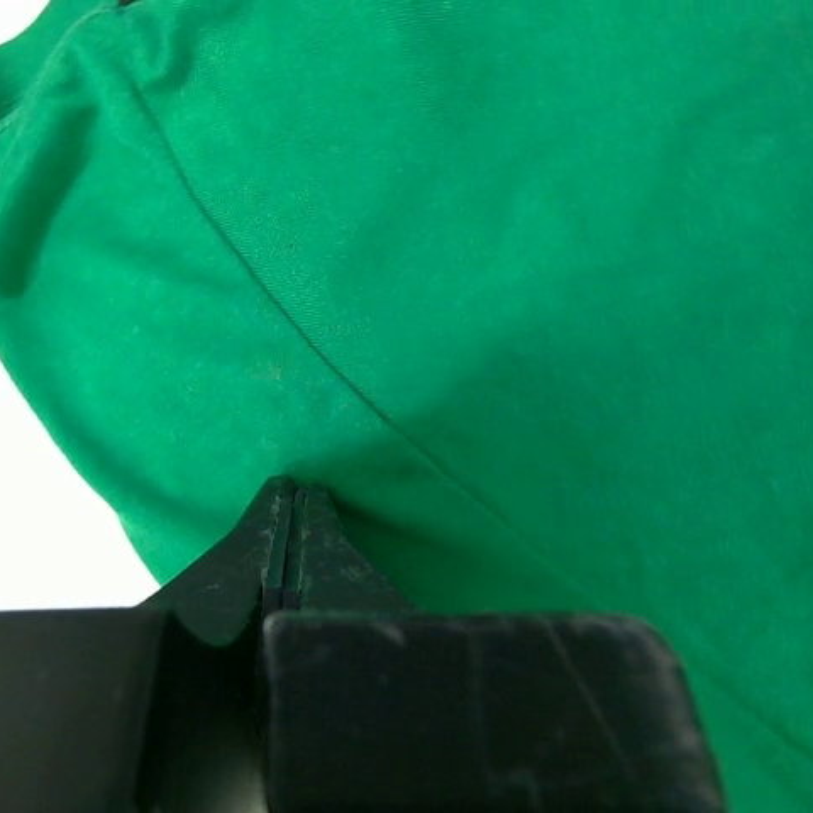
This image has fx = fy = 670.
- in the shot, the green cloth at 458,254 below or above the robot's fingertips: above
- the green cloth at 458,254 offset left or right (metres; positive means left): -0.032
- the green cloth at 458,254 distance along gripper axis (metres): 0.025
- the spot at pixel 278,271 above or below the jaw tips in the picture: above
